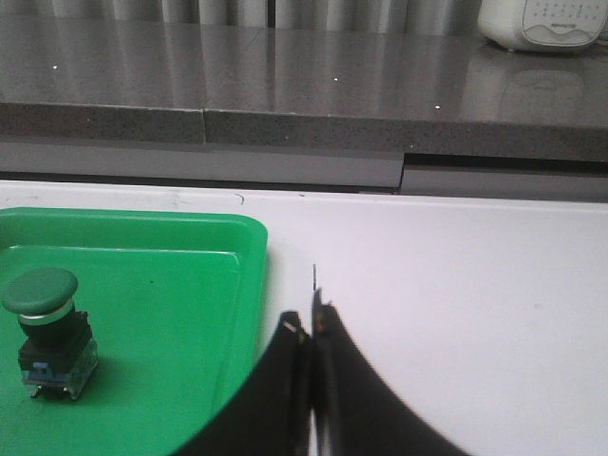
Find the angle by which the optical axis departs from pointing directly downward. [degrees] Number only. 59
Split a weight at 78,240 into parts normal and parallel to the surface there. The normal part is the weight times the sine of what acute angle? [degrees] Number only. 17
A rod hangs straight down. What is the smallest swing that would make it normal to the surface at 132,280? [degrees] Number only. 1
